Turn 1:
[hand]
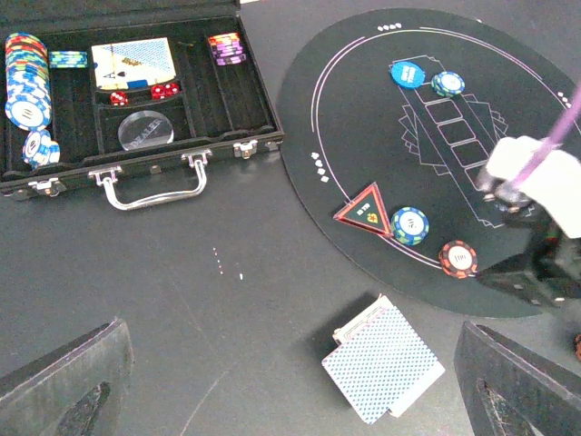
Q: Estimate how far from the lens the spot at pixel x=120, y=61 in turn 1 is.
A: It's 433 mm away.
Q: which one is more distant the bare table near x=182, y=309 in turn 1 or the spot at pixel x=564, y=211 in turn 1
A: The more distant is the bare table near x=182, y=309 in turn 1.
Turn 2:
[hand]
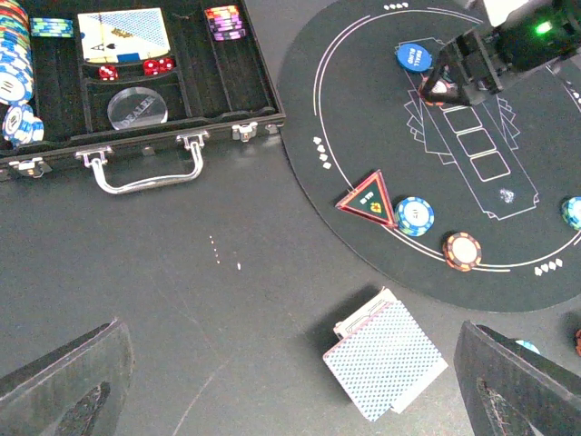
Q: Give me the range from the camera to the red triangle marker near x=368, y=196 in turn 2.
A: It's 393 mm away.
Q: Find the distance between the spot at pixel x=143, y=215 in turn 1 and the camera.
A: It's 384 mm away.
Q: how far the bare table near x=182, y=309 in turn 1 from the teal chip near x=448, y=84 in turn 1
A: About 455 mm, straight-line.
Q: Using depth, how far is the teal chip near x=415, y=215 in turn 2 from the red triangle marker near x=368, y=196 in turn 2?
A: ~54 mm
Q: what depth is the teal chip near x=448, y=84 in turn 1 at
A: I'd estimate 497 mm.
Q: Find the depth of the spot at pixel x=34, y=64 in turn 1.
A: I'd say 400 mm.
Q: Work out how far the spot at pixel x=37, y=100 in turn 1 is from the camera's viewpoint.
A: Around 385 mm.
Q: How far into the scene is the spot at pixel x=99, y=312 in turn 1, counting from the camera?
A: Somewhere near 341 mm.
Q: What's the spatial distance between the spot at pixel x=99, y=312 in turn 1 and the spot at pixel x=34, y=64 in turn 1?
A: My estimate is 292 mm.
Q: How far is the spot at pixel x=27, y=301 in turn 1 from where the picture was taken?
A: It's roughly 338 mm from the lens.
